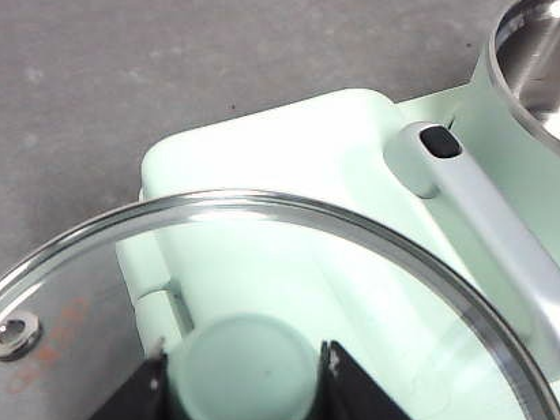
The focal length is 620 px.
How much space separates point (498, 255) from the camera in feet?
0.943

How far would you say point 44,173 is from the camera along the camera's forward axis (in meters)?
0.446

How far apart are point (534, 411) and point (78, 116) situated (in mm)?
412

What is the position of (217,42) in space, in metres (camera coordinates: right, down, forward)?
(-0.055, -0.147, 0.543)

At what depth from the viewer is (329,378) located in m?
0.103

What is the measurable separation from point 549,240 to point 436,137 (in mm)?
90

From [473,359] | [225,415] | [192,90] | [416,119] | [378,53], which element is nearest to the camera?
[225,415]

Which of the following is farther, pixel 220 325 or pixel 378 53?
pixel 378 53

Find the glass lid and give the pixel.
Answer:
(72, 342)

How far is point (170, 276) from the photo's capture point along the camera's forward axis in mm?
183

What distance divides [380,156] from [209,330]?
26.6 centimetres

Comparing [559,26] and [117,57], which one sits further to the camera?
[117,57]

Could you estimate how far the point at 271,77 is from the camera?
0.523m

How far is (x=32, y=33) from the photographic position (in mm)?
531

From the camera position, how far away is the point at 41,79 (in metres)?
0.500

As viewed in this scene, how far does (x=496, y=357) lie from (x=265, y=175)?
202mm

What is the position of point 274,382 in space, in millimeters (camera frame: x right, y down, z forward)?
(-1, 29, 105)

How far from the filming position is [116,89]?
19.72 inches
